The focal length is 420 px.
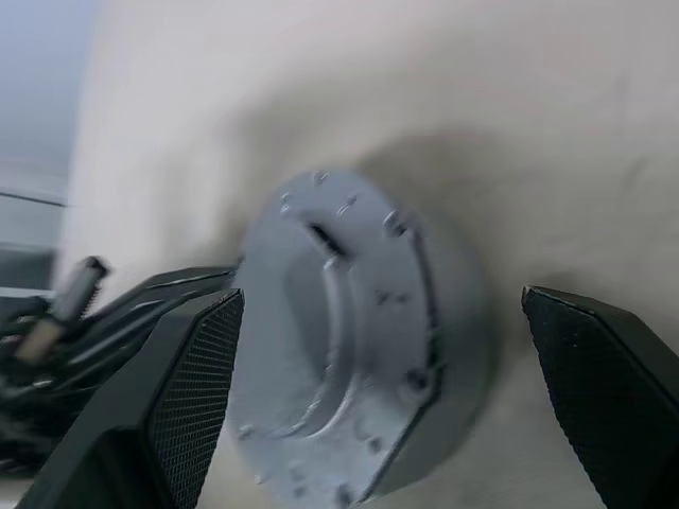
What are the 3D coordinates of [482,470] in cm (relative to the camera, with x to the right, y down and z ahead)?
(3.7, 5.5, 10.6)

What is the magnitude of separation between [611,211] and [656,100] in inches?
1.07

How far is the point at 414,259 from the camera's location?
0.305 feet

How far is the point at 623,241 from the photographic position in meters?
0.10

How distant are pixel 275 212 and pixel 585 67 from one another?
0.304 ft

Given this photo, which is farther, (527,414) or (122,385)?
(527,414)

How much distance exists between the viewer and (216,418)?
84mm

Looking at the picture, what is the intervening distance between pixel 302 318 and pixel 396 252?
31 millimetres

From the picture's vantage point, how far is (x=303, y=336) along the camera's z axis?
10.8 centimetres

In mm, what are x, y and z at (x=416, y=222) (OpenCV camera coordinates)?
(19, -8, 101)

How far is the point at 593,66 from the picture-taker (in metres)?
0.11

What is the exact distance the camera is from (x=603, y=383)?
70 mm

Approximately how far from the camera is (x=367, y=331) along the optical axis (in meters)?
0.10

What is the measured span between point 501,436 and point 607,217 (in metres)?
0.06

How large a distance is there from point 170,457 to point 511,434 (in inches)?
3.12

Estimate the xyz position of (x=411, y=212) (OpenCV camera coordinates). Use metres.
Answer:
(0.018, -0.011, 0.101)

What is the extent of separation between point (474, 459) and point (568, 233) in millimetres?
62

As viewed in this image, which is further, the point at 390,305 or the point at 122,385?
the point at 390,305

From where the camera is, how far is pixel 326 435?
10.3cm

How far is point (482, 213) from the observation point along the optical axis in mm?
119
